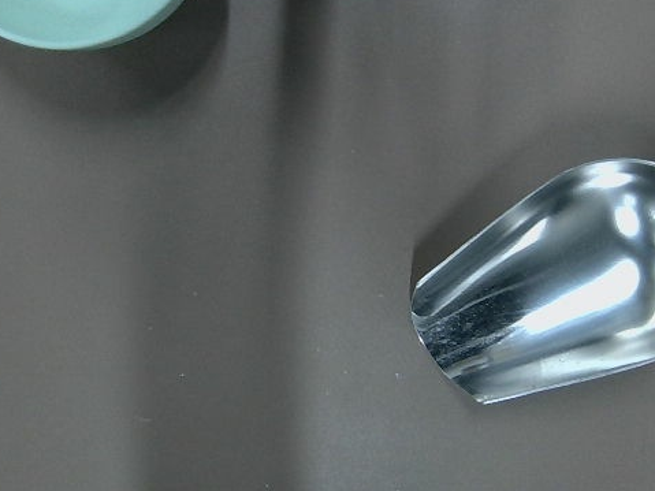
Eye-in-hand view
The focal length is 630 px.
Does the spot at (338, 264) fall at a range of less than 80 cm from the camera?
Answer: yes
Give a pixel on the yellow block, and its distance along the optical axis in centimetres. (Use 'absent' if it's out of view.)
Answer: absent
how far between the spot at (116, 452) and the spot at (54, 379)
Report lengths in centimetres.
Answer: Around 5.2 cm, point to point.
